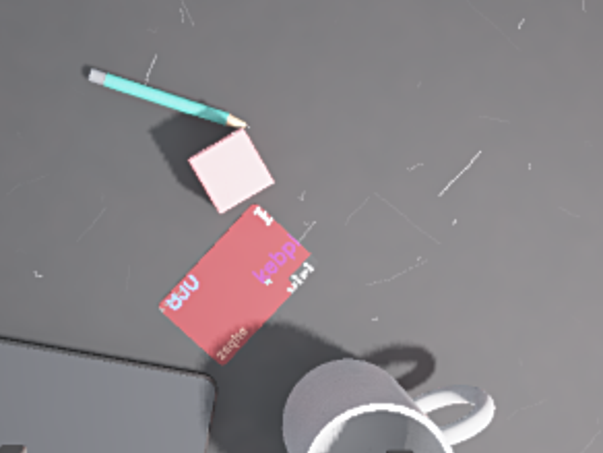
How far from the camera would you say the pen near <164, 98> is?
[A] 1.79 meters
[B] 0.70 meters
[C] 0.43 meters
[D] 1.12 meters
C
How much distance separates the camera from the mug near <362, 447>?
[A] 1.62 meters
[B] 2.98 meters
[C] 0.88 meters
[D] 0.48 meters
D
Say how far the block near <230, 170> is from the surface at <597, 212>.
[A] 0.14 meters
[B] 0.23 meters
B
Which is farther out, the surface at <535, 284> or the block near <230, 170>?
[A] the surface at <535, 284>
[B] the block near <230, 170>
A
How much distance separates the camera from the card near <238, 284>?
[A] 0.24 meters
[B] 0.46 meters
B
